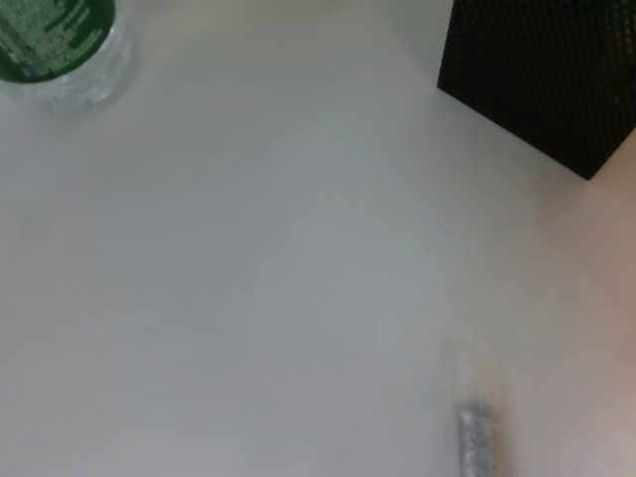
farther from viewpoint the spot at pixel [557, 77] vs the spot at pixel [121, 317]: The spot at pixel [121, 317].
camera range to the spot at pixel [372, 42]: 10.0 inches.
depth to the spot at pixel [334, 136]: 9.5 inches.
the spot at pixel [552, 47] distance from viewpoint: 7.3 inches.
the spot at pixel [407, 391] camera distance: 8.3 inches.
